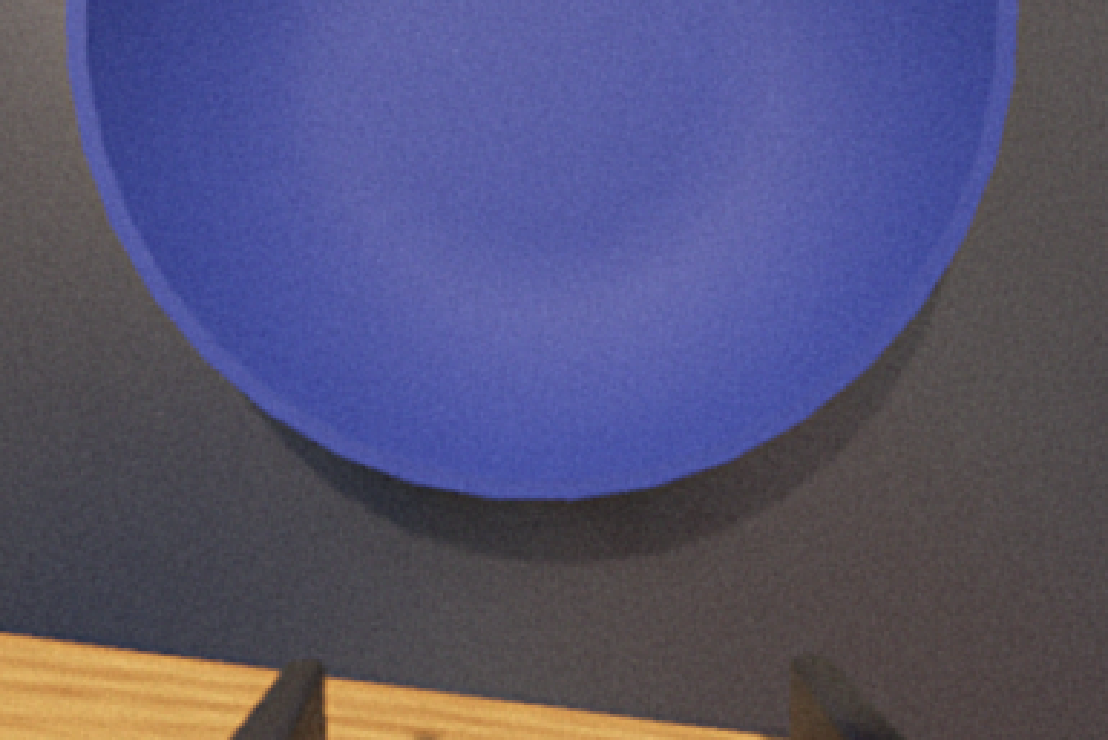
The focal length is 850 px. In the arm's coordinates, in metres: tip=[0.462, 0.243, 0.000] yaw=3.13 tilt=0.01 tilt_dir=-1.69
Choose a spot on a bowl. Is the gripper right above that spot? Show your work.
Bowl: at (542, 119)
Going straight down, the gripper lands at: (548, 578)
Offset right in the picture ≈ 0.000 m
Offset up in the picture ≈ 0.085 m
Picture right, in the arm's axes = (cos(yaw), sin(yaw)) = (cos(3.13), sin(3.13)) = (-1.000, 0.012)
Picture up, in the arm's axes = (-sin(yaw), cos(yaw)) = (-0.012, -1.000)
Move = offset right × picture right + offset up × picture up = 0.000 × (-1.000, 0.012) + 0.085 × (-0.012, -1.000) = (-0.001, -0.085) m
Target = tip + move = (0.462, 0.243) + (-0.001, -0.085) = (0.461, 0.158) m
Distance to move = √((-0.001)² + (-0.085)²) = 0.085 m
Lined up (within 0.02 m)? 0.085 ≥ 0.02, so no
